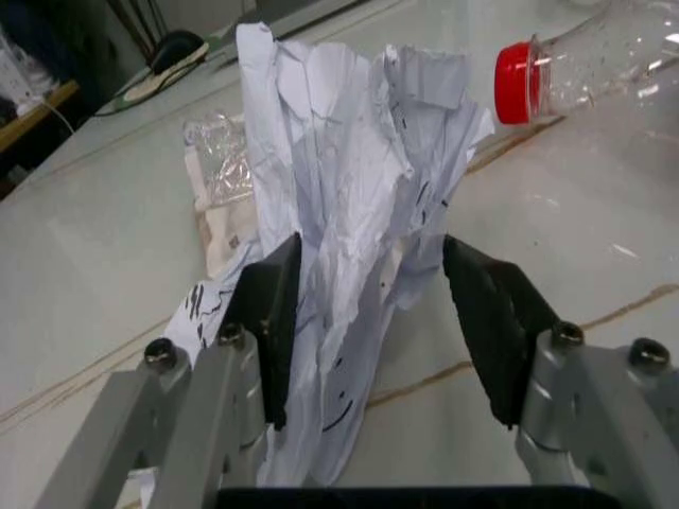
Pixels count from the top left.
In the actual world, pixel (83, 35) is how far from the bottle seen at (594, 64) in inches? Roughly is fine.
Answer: I get 118 inches.
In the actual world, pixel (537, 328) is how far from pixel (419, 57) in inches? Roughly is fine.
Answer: I get 3 inches.
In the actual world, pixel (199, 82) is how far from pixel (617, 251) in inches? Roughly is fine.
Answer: I get 21 inches.
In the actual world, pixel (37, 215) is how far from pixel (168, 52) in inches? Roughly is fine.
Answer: I get 14 inches.
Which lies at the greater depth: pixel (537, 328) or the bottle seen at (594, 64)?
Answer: That would be the bottle seen at (594, 64).
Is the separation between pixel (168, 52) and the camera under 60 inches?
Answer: Yes
